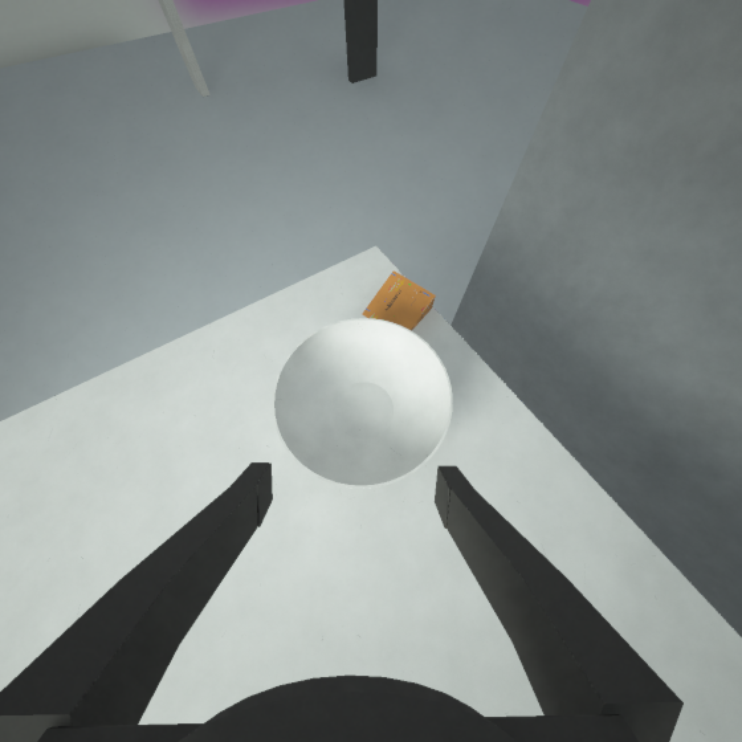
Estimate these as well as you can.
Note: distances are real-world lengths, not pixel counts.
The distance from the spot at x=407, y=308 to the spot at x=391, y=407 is 5.7 in.
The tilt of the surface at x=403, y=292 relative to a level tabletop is 21 deg.
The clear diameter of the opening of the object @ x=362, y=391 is 7.2 in.
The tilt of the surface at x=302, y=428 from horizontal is 41 deg.
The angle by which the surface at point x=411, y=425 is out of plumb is 59 deg.
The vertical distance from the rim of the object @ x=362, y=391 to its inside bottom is 2.4 in.
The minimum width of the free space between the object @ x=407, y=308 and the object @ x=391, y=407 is 1.6 in.
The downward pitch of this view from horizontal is 64 deg.
